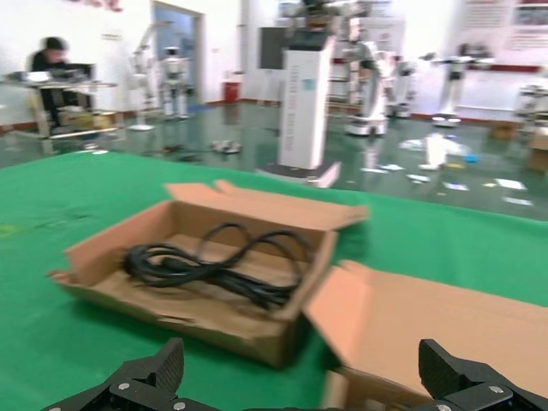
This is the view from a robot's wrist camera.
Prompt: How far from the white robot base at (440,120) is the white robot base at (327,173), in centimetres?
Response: 459.9 cm

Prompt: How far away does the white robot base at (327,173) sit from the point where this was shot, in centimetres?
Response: 259.6 cm

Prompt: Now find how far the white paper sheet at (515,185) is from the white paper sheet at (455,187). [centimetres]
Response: 67.2 cm

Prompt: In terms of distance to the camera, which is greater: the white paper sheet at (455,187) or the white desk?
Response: the white desk

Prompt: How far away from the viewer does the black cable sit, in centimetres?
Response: 39.9 cm

